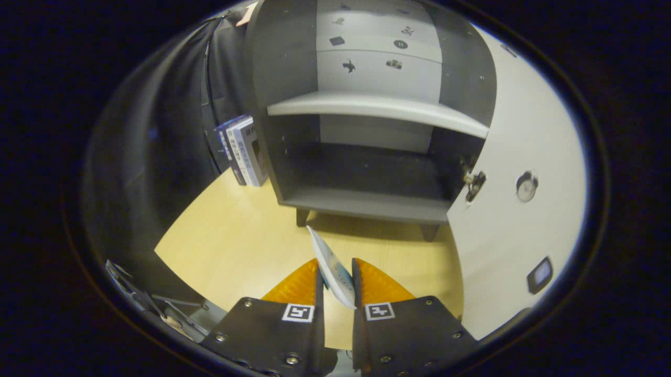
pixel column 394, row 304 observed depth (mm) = 69
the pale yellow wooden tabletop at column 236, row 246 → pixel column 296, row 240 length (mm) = 156
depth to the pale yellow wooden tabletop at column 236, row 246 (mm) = 345
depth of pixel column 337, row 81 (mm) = 371
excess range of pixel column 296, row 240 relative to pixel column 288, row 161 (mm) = 72
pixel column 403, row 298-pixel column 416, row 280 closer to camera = pixel column 403, row 298
